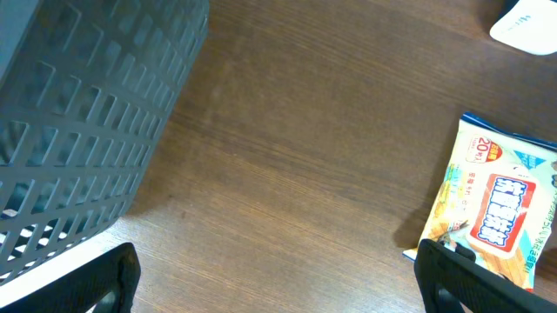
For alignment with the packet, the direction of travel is right.
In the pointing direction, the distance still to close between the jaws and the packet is 0.216 meters.
